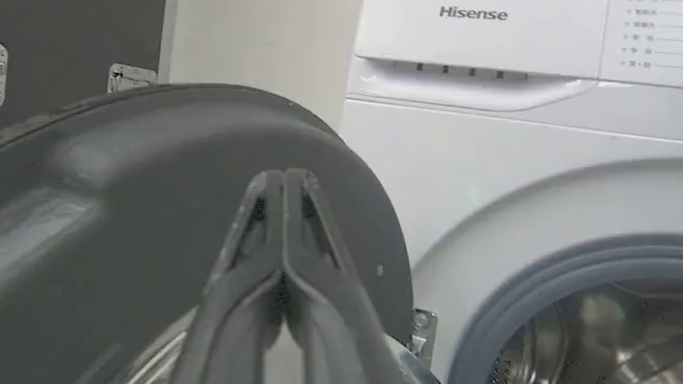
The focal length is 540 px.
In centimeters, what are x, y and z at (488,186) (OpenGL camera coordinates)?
(11.5, 0.5, -43.9)

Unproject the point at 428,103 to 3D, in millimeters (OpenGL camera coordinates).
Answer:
(68, 71, -433)

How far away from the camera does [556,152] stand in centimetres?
41.9

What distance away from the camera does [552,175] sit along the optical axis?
1.392 ft

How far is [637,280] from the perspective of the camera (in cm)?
45.9

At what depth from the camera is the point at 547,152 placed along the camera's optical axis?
1.381ft

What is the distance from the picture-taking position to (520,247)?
46.7cm

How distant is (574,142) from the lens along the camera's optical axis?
16.34 inches

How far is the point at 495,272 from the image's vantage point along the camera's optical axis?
47.6 cm

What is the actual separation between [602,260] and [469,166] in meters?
0.131

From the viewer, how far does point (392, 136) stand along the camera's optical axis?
0.451 metres

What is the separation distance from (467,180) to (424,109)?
6.7cm

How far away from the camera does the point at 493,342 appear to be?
19.19 inches

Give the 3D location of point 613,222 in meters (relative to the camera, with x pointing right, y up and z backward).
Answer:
(0.213, -0.023, -0.442)
